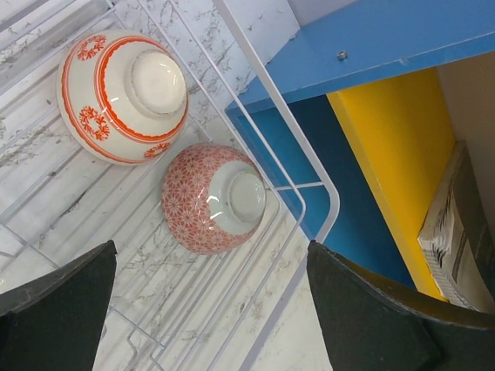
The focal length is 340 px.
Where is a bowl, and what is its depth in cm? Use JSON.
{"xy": [122, 88], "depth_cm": 24.7}
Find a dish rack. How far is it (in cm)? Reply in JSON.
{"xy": [27, 201], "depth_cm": 27.5}
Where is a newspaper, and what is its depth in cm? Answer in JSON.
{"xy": [451, 229], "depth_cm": 39.5}
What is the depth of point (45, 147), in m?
0.283
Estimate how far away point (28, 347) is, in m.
0.080
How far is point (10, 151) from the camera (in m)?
0.267
